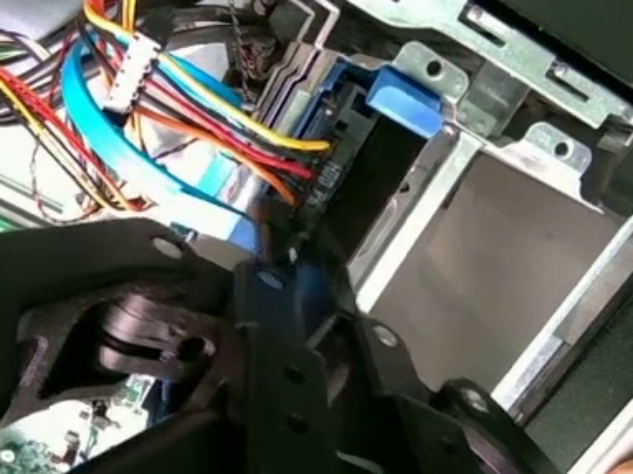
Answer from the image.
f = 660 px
depth diff the point at column 58, row 199 - the point at column 427, row 142 - 0.137 m
depth diff the point at column 55, row 461 - the point at column 584, row 420 - 0.166 m
depth diff the point at column 385, row 175 - the point at column 261, row 296 - 0.046 m
depth to the point at column 14, row 121 - 0.249 m
the point at column 427, row 142–the point at column 584, row 420 distance - 0.079 m
